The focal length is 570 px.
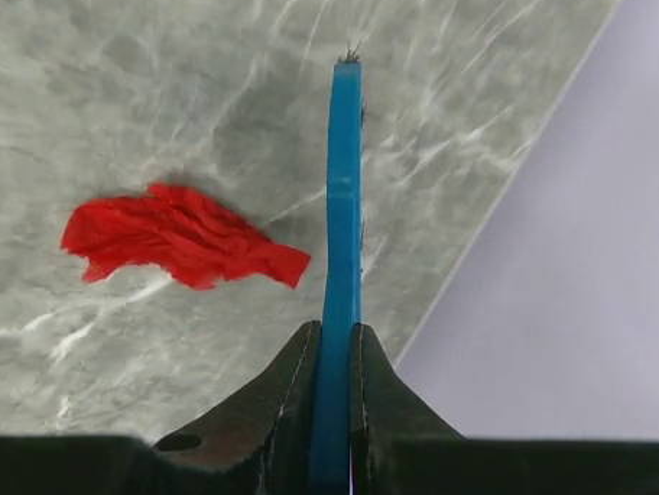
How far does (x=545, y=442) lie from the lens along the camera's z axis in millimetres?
31

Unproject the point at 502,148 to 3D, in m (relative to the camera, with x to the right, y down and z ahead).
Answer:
(0.094, -0.054, 0.307)

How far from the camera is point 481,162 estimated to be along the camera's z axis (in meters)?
0.304

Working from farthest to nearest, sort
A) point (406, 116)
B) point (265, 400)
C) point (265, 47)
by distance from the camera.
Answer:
point (406, 116)
point (265, 47)
point (265, 400)

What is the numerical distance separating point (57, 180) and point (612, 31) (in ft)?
0.973

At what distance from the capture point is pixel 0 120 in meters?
0.193

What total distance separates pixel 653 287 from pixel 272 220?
0.193m

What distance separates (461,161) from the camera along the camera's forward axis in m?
0.296

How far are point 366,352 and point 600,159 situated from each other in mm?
265

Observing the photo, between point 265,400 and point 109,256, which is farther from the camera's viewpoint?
point 109,256

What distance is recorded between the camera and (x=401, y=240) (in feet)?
0.987

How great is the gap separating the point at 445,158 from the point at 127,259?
0.161 metres

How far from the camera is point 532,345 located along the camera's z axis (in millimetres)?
318

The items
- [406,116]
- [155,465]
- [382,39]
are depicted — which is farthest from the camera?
[406,116]

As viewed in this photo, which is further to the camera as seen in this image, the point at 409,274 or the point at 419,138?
the point at 409,274

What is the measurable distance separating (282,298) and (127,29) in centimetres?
13.6

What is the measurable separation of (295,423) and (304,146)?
0.182 meters

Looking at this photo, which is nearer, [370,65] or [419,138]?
[370,65]

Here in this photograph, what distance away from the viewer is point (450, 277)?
330 mm

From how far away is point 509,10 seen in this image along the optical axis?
0.887 feet

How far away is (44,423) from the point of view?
0.248m

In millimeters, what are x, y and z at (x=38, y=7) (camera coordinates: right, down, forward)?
(-92, -76, 185)

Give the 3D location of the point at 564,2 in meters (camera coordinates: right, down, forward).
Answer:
(0.119, -0.124, 0.283)
